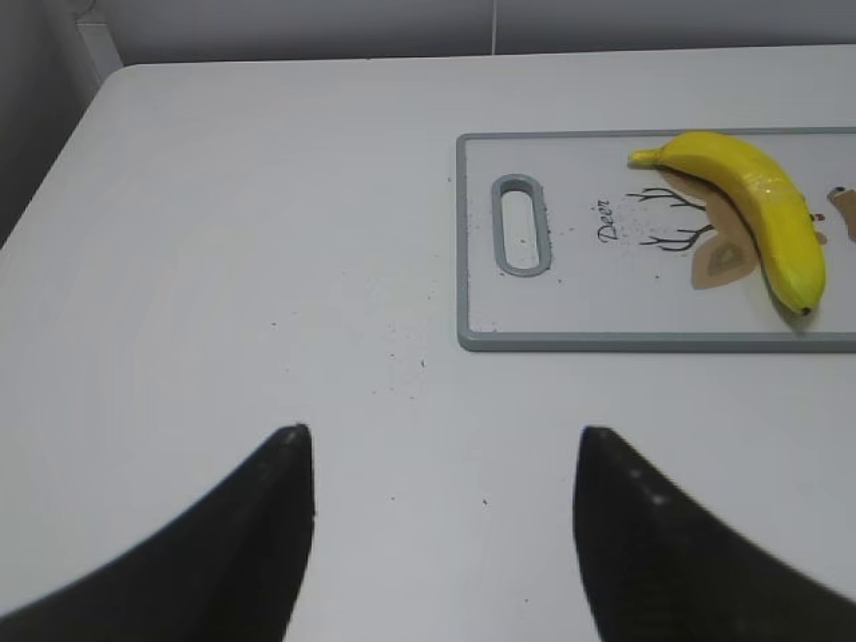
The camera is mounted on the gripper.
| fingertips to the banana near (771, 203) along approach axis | 0.347 m |
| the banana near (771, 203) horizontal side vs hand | right |
